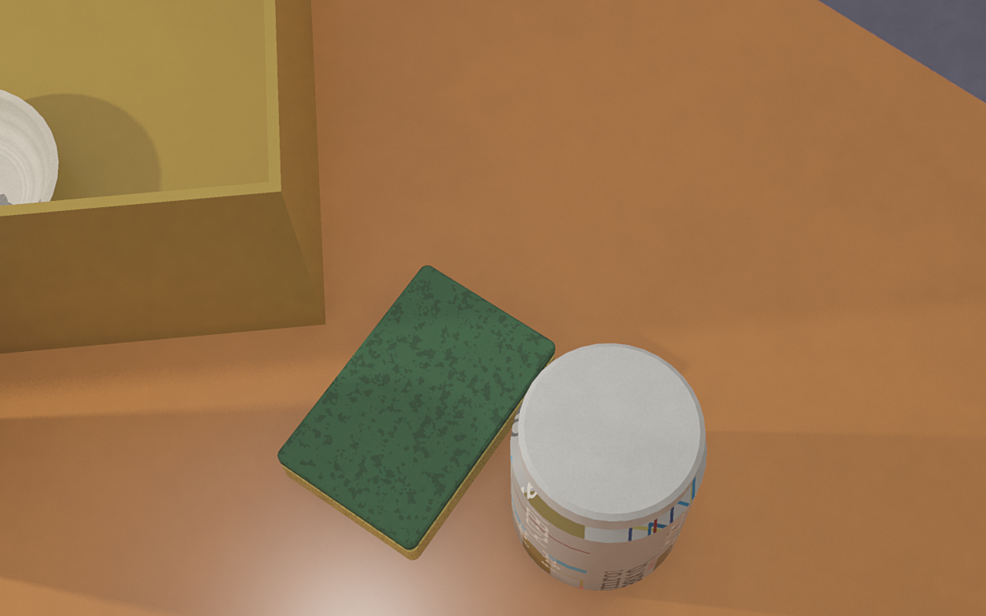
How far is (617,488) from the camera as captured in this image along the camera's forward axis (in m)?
0.451

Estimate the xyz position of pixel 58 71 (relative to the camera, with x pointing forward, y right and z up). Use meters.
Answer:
(0.640, -0.204, 0.111)

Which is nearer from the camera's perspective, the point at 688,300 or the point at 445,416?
the point at 445,416

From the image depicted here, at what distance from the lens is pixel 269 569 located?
0.547m

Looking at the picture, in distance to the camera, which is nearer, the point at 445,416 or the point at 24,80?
the point at 445,416

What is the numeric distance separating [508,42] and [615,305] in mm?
144

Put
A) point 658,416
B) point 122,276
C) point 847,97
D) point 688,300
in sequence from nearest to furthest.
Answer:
point 658,416 < point 122,276 < point 688,300 < point 847,97

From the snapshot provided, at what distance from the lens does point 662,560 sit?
53.0cm

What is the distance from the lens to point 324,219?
0.610m

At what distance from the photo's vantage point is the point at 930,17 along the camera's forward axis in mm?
1532

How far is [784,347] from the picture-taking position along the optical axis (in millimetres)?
581

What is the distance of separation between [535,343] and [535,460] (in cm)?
10.9

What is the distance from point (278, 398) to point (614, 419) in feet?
0.573

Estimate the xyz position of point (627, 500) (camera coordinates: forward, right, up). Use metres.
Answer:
(0.450, 0.044, -0.063)

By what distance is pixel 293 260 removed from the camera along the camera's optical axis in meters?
0.530

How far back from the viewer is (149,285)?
1.766 ft

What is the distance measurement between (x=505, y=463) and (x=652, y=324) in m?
0.089
